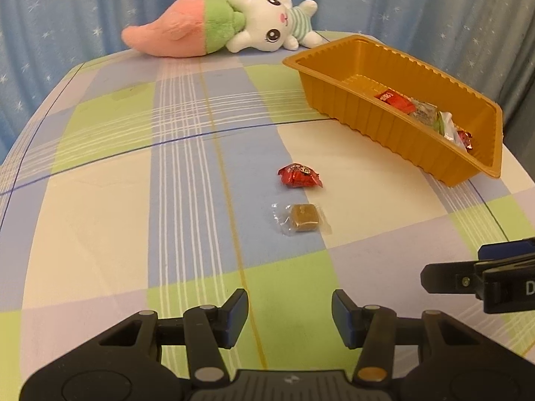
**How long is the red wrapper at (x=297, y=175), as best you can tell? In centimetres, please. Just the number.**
3.6

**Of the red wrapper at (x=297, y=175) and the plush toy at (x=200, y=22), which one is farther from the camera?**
plush toy

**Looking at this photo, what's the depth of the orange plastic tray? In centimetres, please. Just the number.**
38.5

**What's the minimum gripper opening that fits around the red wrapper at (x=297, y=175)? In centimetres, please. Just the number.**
2.1

